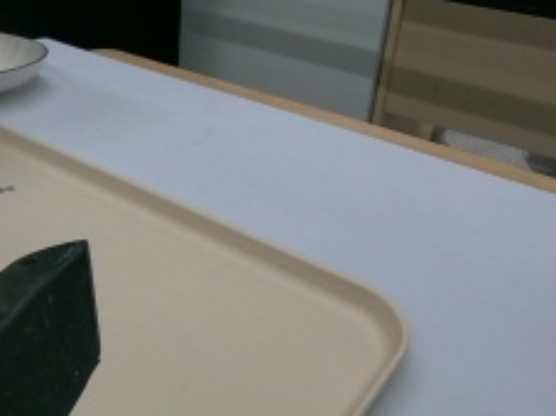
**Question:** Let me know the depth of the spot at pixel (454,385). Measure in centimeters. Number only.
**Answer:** 21.3

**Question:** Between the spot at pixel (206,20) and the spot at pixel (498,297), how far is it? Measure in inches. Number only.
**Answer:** 58.6

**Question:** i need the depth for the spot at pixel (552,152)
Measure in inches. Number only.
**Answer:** 49.5

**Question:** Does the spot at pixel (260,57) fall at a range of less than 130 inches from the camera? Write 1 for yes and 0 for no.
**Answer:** 1

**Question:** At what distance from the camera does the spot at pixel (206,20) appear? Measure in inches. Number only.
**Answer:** 62.8

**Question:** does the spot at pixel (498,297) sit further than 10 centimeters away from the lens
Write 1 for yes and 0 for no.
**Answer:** 1

